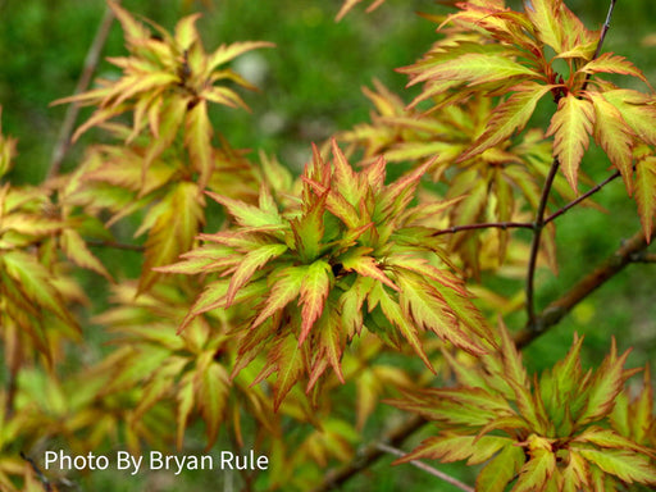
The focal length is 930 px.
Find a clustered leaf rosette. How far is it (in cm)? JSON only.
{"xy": [332, 272], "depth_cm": 34.2}
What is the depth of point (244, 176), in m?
0.45
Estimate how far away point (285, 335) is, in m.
0.34
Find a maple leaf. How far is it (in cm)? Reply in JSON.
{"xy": [572, 133], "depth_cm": 32.5}
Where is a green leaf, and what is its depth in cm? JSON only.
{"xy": [458, 449], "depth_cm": 36.4}
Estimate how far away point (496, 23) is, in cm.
34.3
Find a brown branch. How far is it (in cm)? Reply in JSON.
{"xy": [519, 338], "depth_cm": 44.6}
